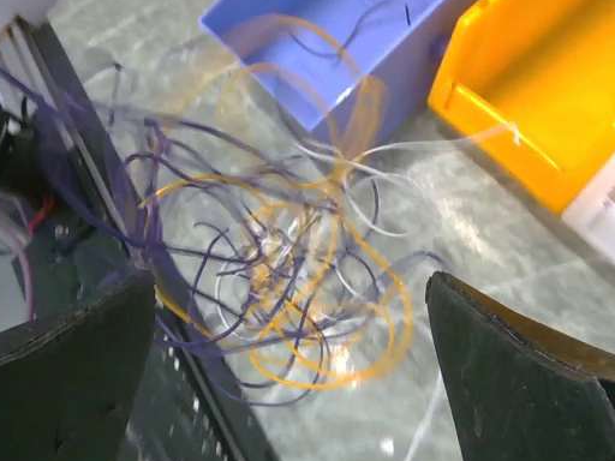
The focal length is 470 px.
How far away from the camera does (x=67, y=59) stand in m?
0.583

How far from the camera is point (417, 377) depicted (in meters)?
0.318

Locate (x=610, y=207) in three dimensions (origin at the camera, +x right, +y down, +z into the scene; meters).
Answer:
(0.168, -0.013, 0.259)

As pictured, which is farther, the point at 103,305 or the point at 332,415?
the point at 332,415

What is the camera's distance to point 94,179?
1.651 feet

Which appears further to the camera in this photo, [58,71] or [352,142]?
[58,71]

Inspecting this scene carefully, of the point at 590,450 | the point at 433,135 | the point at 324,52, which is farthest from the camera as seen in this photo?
the point at 324,52

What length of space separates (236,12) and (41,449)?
396 millimetres

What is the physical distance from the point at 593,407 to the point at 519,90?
32.8cm

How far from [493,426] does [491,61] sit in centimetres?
29.5

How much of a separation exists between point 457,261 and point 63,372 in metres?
0.281

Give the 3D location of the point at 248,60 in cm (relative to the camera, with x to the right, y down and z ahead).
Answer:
(-5.7, -16.4, 45.1)

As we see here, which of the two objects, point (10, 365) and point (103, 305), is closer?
point (10, 365)

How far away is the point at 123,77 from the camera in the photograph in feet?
1.739

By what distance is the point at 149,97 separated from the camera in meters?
0.502

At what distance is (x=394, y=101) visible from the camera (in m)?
0.349

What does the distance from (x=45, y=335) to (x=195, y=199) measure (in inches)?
13.90

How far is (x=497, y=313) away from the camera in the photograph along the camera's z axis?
104 millimetres

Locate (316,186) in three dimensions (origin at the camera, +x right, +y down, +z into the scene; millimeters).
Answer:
(7, -36, 390)

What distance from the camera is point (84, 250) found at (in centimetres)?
47.2

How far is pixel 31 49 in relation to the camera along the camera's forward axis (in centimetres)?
62.1

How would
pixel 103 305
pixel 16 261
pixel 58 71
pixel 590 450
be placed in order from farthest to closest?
pixel 58 71
pixel 16 261
pixel 103 305
pixel 590 450

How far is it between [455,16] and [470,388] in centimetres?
28.7
